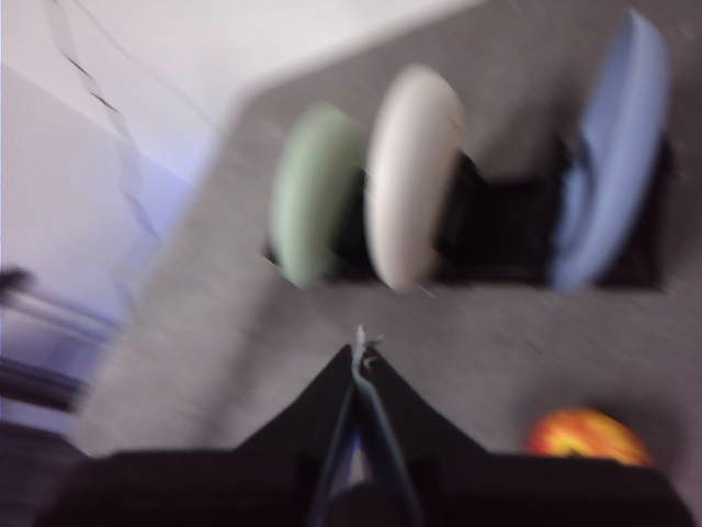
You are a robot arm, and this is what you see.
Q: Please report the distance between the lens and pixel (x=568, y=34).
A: 0.566 m
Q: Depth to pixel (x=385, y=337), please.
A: 0.524 m
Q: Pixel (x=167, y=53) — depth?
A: 1.075 m
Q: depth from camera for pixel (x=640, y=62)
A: 0.275 m
